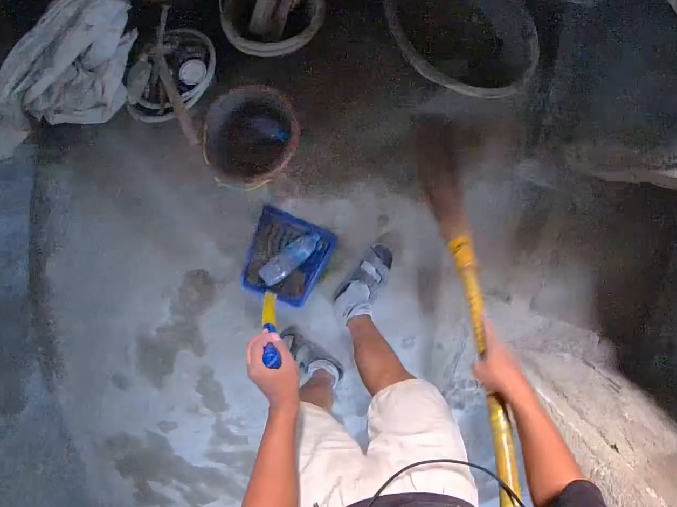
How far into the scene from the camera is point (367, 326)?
1.004m

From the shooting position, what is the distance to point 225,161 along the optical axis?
90.9cm

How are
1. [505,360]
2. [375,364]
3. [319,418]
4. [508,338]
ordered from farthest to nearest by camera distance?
[508,338] → [375,364] → [319,418] → [505,360]

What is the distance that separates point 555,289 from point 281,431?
122.6cm

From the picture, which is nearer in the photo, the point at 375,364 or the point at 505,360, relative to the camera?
the point at 505,360

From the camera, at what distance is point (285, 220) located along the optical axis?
1.088 meters

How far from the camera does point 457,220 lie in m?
1.135

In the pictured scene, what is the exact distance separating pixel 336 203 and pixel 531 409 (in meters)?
0.864

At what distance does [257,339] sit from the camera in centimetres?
55.5

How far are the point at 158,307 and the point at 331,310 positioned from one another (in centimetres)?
66.7

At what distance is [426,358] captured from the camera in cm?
125.4

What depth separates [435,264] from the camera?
1162 mm

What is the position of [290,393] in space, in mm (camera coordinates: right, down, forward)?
(-82, 233, 520)

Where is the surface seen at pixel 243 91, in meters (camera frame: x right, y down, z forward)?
(-0.269, -0.467, 0.839)

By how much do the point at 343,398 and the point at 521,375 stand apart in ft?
3.179

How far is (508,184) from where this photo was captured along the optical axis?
41.97 inches

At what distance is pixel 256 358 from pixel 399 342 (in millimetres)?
840

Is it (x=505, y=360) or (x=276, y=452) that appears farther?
(x=505, y=360)

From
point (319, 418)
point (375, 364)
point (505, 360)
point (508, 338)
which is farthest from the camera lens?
point (508, 338)

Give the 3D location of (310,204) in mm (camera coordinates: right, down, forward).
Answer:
(-93, -162, 1085)

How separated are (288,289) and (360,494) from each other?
750mm

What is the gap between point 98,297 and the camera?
1.053m

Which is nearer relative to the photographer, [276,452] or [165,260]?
[276,452]
